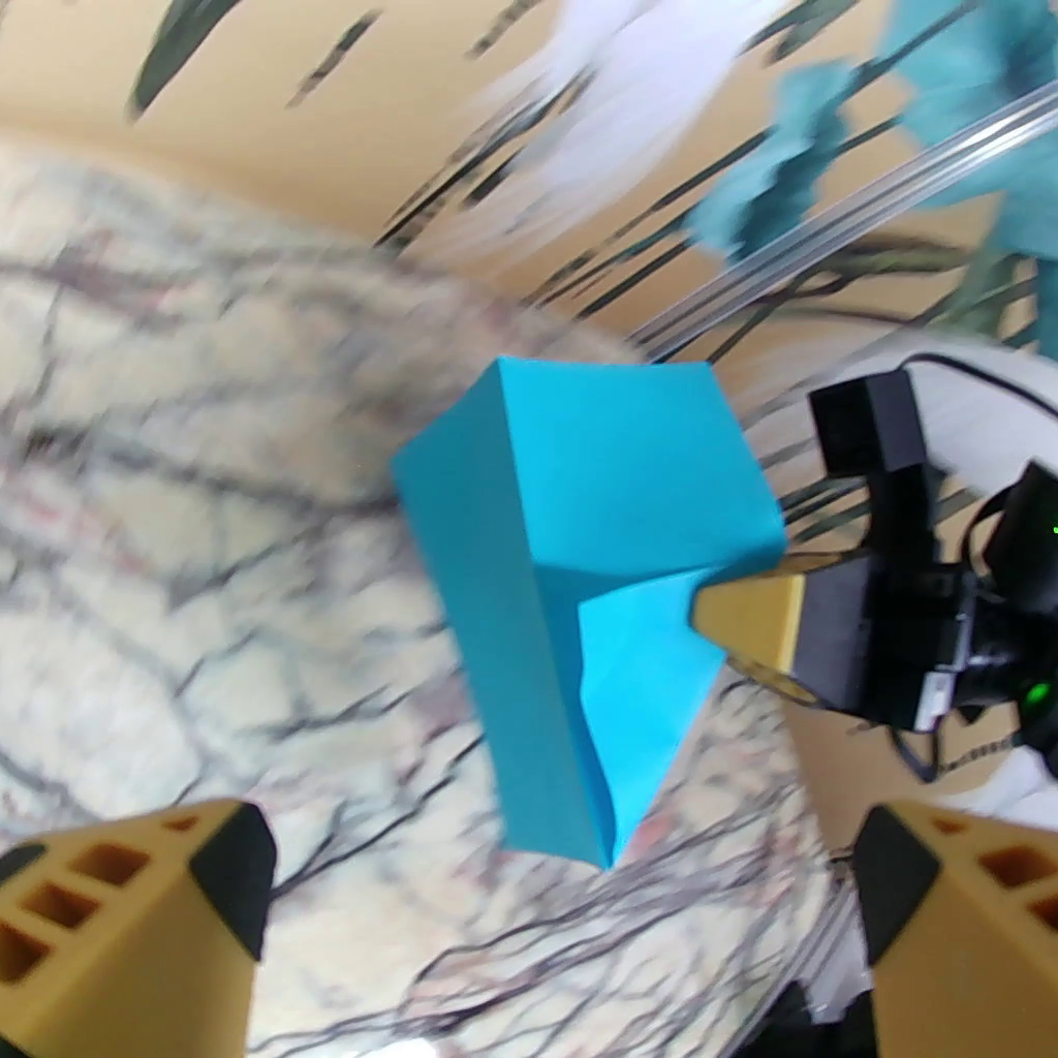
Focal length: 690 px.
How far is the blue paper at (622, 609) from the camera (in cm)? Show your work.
True size ≈ 16.0 cm
Endpoints: (546, 362), (670, 763)
Size in pixels = √((670 - 546)² + (763 - 362)²) = 420 px
Distance = focal length × true size / size in pixels = 690 × 16.0 / 420 = 26.3 cm
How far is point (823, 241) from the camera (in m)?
0.738
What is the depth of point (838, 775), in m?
0.716
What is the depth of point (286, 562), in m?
0.340
